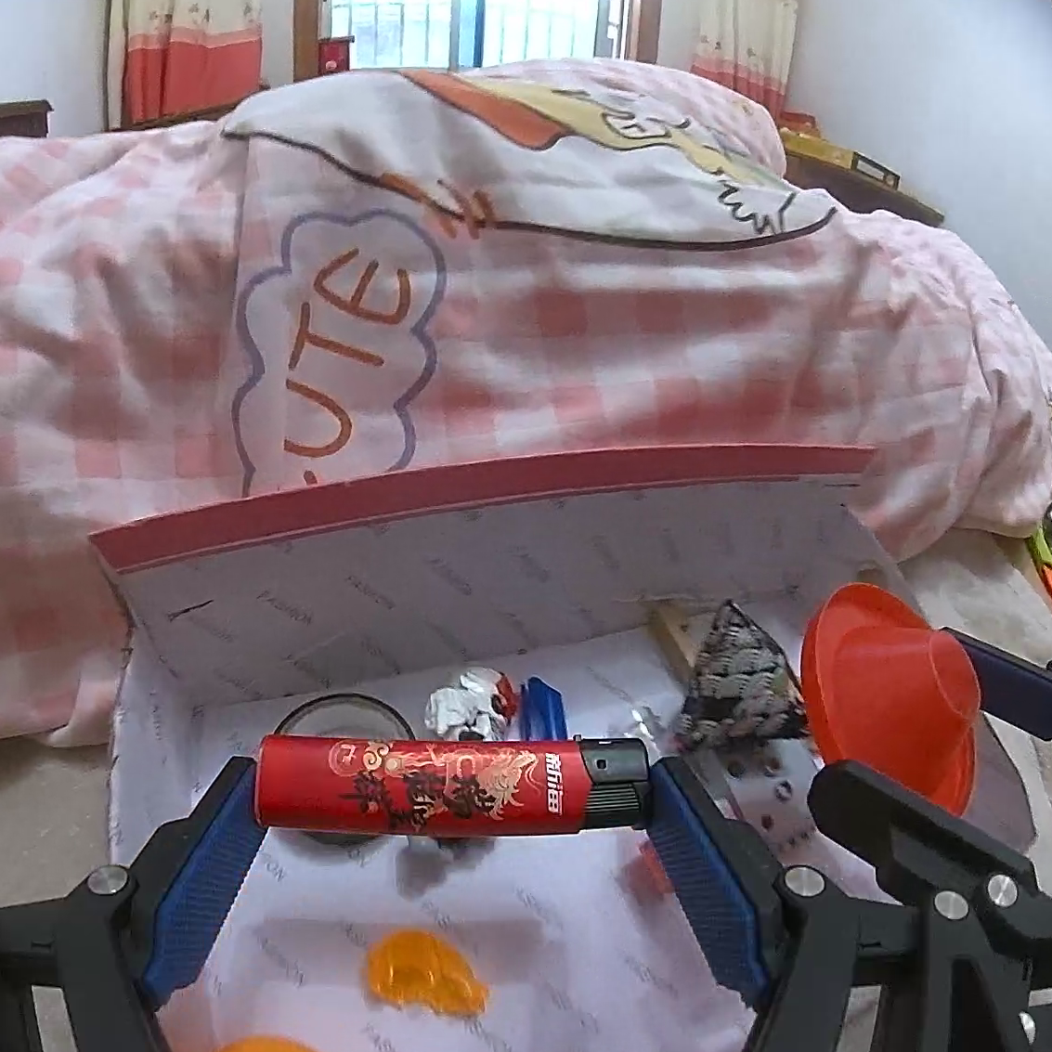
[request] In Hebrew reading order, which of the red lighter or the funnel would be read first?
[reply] The funnel.
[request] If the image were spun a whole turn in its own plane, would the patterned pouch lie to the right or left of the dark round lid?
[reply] Right.
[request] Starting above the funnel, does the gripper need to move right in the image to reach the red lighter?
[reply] No.
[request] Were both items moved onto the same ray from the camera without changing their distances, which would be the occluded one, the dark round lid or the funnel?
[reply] The dark round lid.
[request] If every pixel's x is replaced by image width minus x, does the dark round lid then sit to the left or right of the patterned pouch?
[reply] Right.
